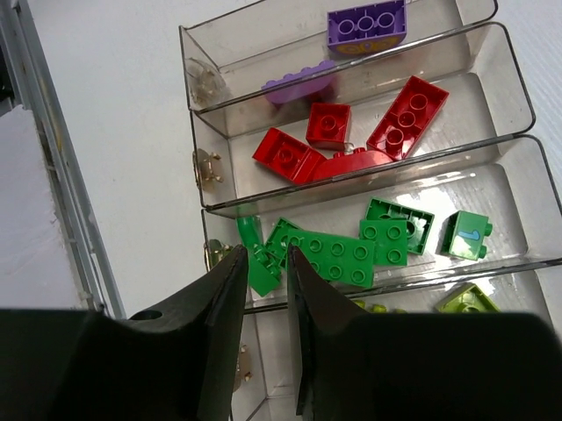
Query: Must the jaws be moved left so they line up with the purple plastic brick near (363, 30)?
Result: nope
Query: How far must you still advance to be level with the purple plastic brick near (363, 30) (cm)?
Result: 21.6 centimeters
